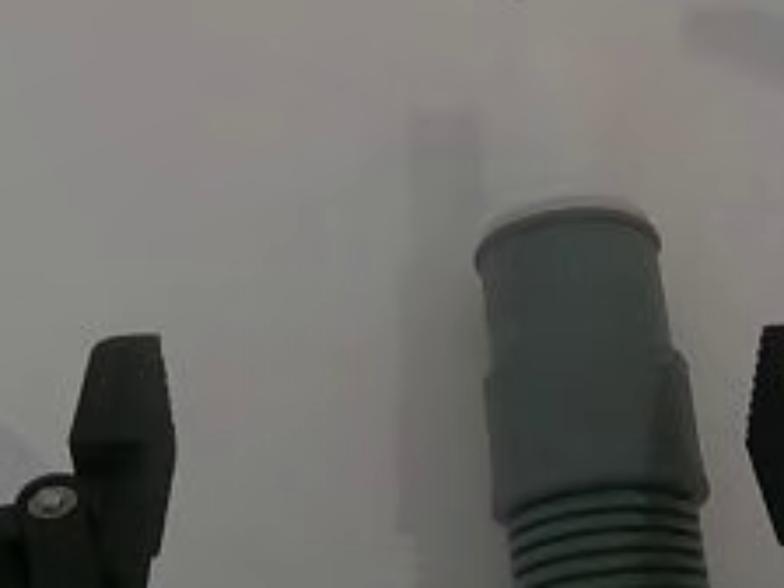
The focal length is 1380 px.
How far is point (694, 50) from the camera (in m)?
0.22
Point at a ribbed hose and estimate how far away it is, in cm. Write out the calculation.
Pixel: (607, 561)
Opposite edges: (516, 584), (708, 584)
Size in the image = 708 - 516 = 192 px
True size ≈ 2.2 cm
Distance = focal length * true size / size in the image = 1380 * 2.2 / 192 = 15.8 cm
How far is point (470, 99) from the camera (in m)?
0.22
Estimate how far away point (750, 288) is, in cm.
20.2
